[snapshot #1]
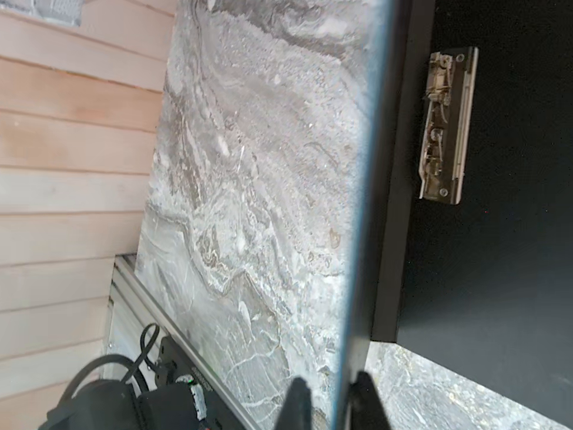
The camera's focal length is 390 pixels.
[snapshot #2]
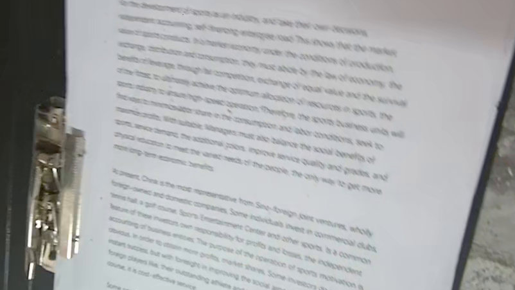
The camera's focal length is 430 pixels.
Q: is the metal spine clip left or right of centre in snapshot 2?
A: Left.
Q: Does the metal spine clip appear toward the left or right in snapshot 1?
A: Right.
